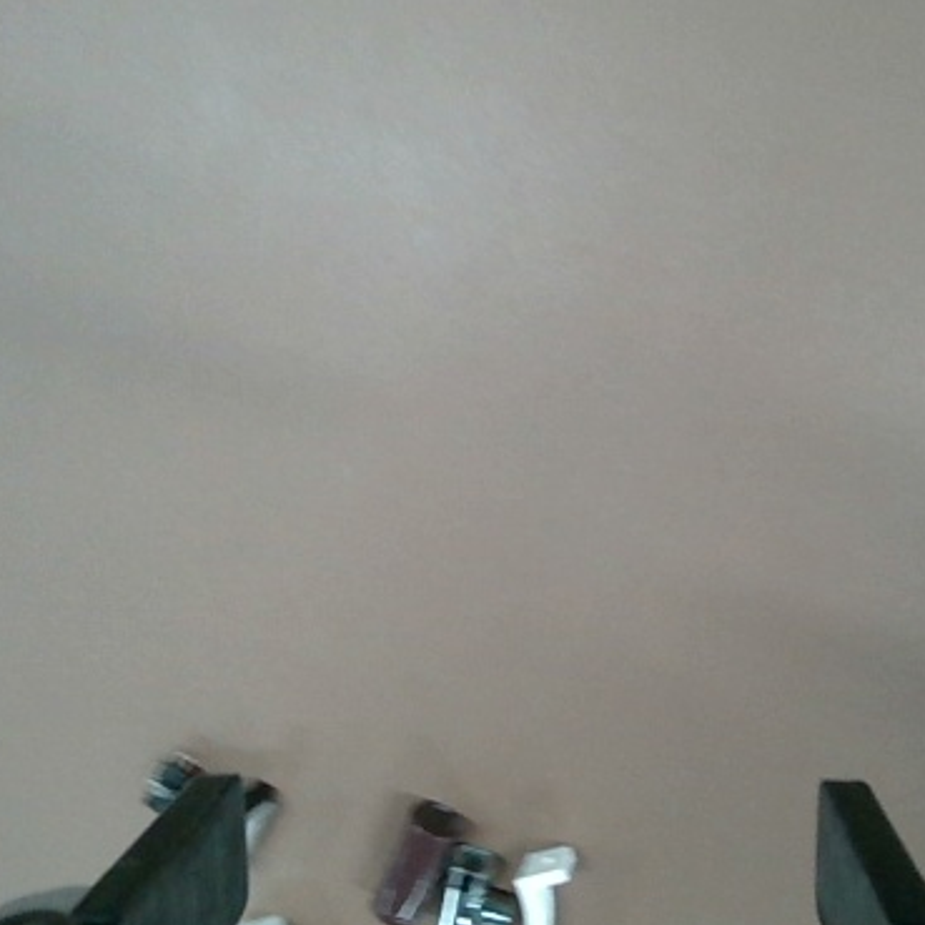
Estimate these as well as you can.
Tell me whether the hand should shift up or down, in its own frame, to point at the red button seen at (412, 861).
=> down
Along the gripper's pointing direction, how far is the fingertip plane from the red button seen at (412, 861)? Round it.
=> 13 in
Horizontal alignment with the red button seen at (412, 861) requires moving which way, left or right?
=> left
